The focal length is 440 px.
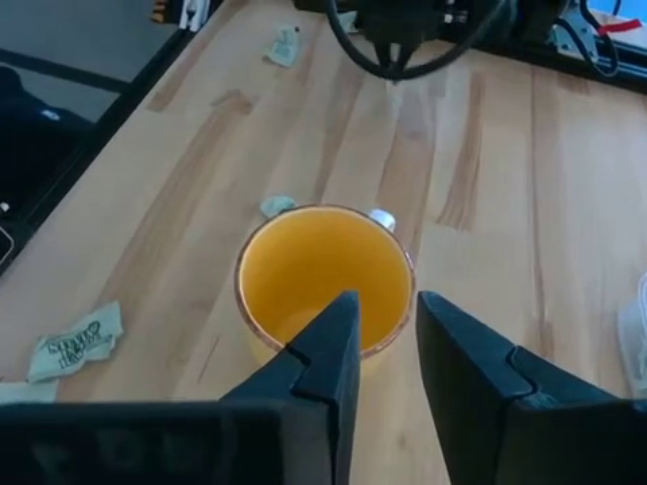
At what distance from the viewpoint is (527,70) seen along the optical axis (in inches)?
19.87

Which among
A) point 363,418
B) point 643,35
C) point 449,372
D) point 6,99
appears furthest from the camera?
point 6,99

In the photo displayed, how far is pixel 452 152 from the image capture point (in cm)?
41.4

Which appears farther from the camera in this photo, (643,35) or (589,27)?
(643,35)

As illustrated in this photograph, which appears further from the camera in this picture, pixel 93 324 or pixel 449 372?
pixel 93 324

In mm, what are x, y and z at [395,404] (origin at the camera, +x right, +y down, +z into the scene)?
(47, 104, 279)

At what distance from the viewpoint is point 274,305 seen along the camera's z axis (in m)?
0.266

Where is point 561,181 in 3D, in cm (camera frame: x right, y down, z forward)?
(23.0, -5.9, 40.6)

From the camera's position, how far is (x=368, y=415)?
274 millimetres

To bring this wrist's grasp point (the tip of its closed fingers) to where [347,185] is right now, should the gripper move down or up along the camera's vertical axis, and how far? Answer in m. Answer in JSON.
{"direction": "up", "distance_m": 0.067}

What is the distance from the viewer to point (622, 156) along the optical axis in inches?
17.04

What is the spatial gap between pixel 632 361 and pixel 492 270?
0.116 m

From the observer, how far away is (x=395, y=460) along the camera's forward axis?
0.261m

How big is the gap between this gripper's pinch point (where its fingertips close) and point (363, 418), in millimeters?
189

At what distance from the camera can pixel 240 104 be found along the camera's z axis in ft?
1.389

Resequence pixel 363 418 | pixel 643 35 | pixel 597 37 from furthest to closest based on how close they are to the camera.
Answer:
pixel 643 35, pixel 597 37, pixel 363 418

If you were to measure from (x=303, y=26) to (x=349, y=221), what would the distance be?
365mm

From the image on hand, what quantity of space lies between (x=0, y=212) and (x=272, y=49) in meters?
0.300

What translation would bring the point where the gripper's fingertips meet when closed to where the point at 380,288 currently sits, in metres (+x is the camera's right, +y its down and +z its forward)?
(0.013, 0.007, 0.131)

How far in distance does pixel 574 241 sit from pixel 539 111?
0.175 m

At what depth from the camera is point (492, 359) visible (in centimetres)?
7.0

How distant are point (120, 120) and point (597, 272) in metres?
0.430

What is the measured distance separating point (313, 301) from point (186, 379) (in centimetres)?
9.1

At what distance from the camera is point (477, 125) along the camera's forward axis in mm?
439

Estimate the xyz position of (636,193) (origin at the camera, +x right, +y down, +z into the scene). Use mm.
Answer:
(307, -48, 406)

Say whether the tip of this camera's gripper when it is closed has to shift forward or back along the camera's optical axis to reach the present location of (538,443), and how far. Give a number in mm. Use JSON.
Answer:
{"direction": "back", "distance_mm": 56}

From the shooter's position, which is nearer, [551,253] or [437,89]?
[551,253]
